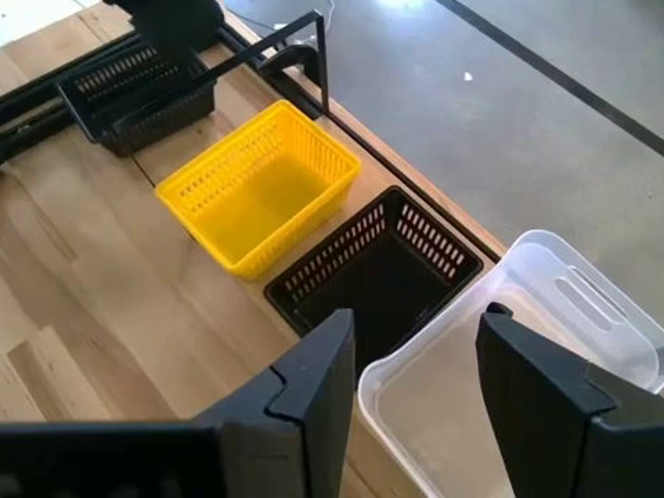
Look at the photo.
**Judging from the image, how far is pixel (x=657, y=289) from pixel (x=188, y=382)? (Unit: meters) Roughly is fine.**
1.46 m

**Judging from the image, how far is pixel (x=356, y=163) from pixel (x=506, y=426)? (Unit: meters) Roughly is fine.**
0.38 m

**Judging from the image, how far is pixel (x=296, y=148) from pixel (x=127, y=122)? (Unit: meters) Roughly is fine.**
0.20 m

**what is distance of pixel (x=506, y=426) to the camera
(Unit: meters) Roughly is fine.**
0.08 m

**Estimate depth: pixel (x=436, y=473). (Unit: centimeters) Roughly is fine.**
40 cm

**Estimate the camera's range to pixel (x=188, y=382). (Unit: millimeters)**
446 mm

